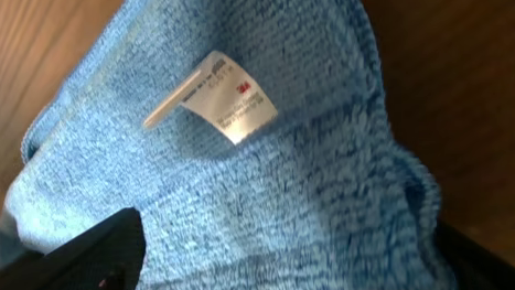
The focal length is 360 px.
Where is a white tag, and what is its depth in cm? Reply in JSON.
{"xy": [220, 93], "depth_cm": 10.7}
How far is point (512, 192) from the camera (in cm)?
8.0
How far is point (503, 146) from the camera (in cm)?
7.9
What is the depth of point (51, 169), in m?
0.159
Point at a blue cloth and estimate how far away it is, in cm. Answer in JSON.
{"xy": [289, 216], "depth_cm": 10.3}
